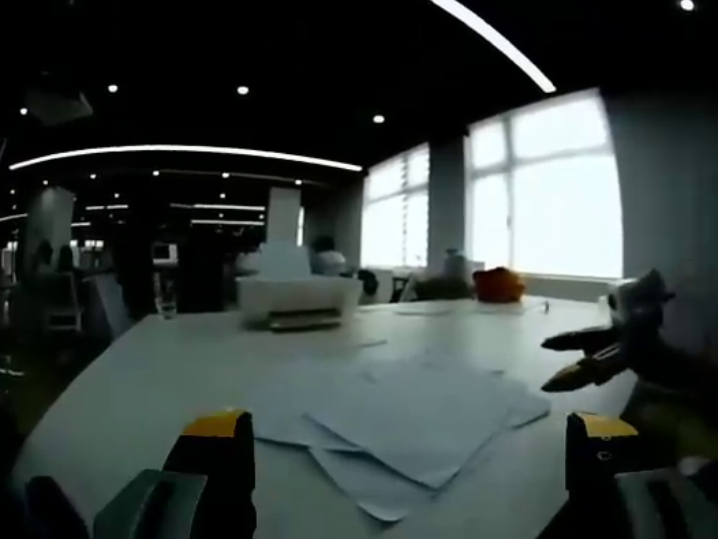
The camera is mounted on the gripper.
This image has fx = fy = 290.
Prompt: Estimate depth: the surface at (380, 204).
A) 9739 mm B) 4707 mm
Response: B

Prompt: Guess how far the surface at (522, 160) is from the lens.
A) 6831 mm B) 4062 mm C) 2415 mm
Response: C

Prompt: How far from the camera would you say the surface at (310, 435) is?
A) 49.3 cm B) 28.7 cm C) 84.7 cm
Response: B

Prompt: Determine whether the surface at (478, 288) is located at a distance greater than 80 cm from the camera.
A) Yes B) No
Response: A

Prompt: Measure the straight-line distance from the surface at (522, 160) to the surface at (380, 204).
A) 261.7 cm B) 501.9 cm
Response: A

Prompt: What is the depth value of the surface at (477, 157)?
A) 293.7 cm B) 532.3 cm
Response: A

